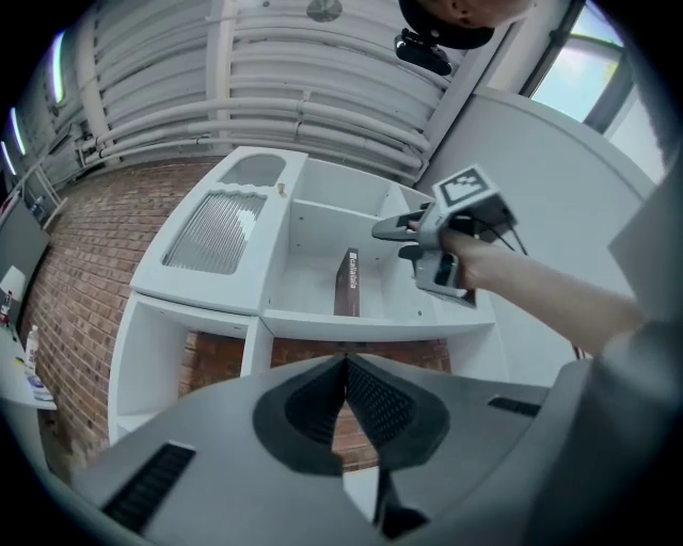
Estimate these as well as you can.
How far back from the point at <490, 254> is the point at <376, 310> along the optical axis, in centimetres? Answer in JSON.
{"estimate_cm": 45.5}
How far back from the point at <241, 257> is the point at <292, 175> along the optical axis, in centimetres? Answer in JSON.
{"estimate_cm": 17.7}
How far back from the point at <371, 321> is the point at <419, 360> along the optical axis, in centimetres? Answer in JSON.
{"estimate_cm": 29.0}
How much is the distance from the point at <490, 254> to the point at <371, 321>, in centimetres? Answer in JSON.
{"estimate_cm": 22.4}
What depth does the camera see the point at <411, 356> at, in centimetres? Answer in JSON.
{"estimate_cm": 59.0}
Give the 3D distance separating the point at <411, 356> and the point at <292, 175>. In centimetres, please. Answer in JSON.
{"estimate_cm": 79.8}
